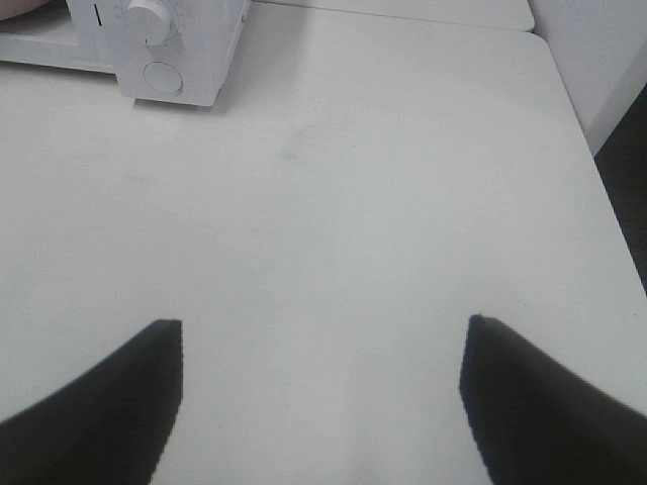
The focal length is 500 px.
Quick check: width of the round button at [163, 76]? Around 1.4 inches, I'd say.
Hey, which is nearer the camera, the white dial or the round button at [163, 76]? Pretty sure it's the white dial.
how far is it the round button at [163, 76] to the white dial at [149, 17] ~2.8 inches
